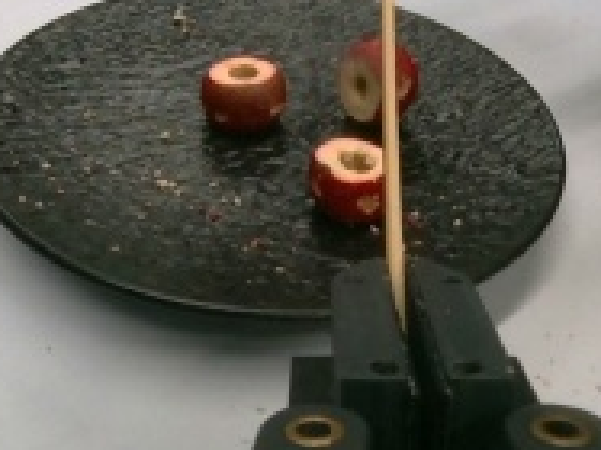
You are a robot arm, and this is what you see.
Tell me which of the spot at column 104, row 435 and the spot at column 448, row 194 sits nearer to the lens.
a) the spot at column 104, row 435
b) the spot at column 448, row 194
a

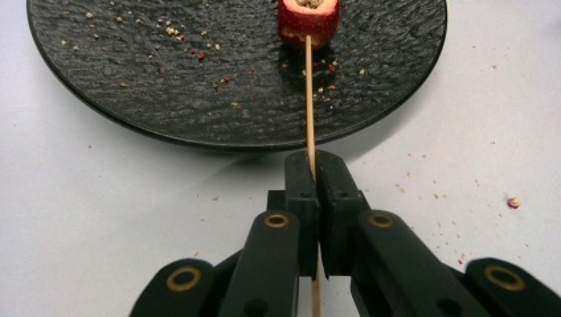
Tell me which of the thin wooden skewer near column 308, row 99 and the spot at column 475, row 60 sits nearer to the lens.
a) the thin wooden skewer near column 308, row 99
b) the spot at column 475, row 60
a

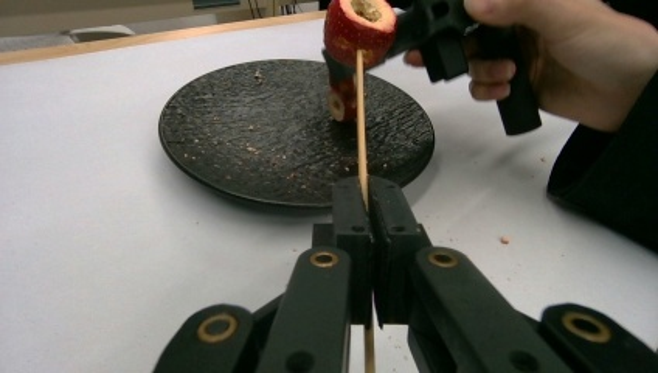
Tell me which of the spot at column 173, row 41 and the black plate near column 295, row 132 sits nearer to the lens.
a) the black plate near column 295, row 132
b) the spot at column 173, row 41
a

